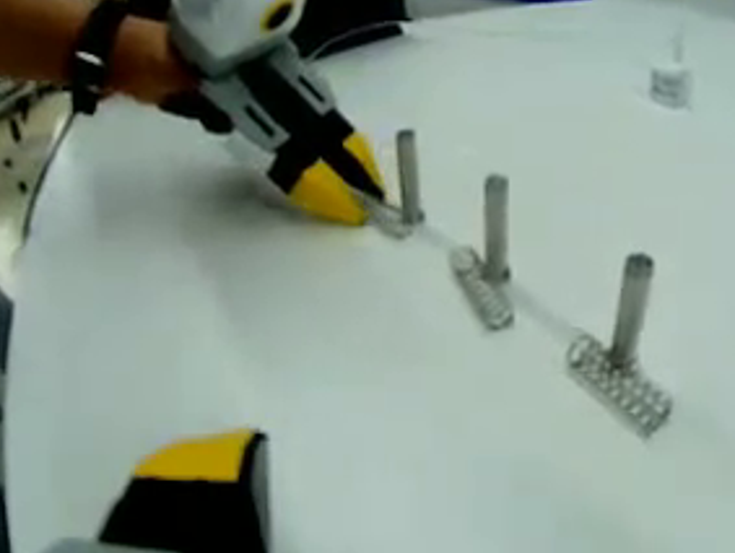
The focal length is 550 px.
How far away from the viewer does the surface at <141, 177> sit, in cm? 44
Quick one: depth of the surface at <79, 63>, in cm? 31
is the surface at <99, 9> more distant from the lens than the surface at <87, 450> Yes.
Estimate depth: the surface at <276, 35>. Use cm. 32
